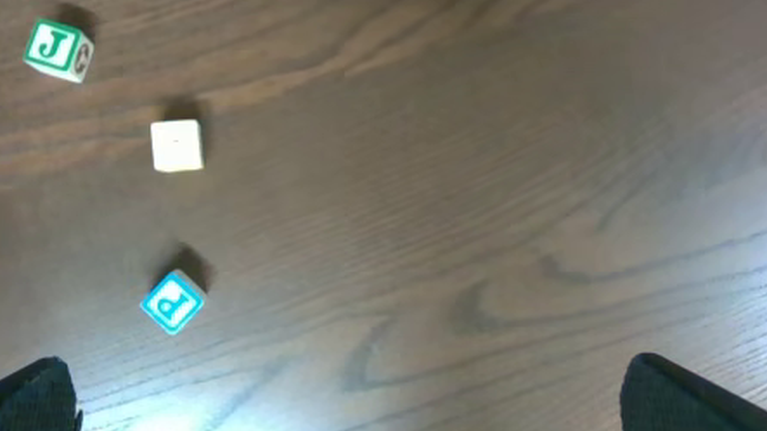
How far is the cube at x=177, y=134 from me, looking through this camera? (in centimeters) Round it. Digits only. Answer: 37
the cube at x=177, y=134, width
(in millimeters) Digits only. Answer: 30
